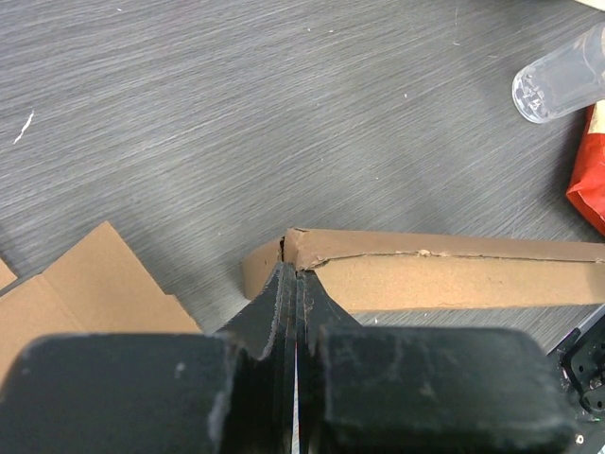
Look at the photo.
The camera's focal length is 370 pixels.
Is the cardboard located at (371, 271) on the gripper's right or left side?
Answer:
right
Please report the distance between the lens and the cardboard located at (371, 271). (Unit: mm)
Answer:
around 159 millimetres
